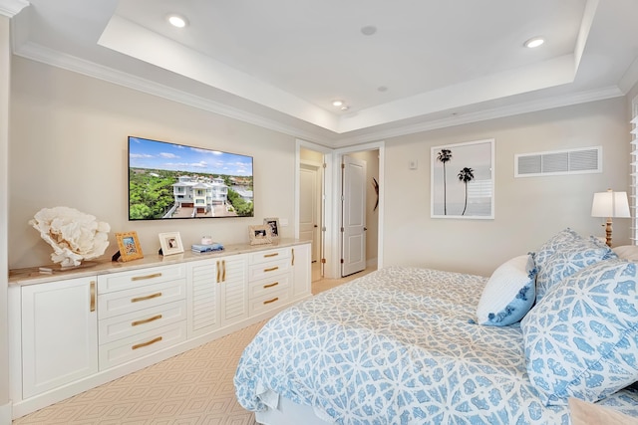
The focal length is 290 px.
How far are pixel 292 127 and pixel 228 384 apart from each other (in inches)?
125

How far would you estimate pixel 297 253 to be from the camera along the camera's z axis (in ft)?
12.2

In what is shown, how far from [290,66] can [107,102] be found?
168 cm

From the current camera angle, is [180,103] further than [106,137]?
Yes

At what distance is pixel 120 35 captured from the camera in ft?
7.13

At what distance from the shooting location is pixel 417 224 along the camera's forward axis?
402 centimetres

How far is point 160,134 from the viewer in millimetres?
2809

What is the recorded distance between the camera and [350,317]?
1.57 m

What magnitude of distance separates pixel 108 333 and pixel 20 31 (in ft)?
7.01

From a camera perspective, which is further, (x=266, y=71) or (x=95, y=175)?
(x=266, y=71)

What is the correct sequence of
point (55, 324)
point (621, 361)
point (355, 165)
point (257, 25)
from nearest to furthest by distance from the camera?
point (621, 361)
point (55, 324)
point (257, 25)
point (355, 165)

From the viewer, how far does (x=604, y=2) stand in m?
1.63

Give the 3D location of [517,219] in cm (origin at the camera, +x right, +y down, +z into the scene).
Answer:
(228, 8, 327)

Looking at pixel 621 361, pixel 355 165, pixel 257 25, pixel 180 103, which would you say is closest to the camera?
pixel 621 361

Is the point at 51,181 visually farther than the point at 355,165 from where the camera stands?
No

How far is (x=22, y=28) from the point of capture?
1843mm

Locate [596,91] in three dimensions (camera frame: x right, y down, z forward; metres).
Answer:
(2.73, -1.20, 2.80)

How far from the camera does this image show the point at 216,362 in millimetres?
2424

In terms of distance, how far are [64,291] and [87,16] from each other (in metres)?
1.79

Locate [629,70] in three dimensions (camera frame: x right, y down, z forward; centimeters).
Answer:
(257, -118, 237)

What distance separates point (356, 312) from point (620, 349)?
107cm

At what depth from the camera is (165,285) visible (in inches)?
95.6

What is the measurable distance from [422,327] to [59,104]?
10.0ft
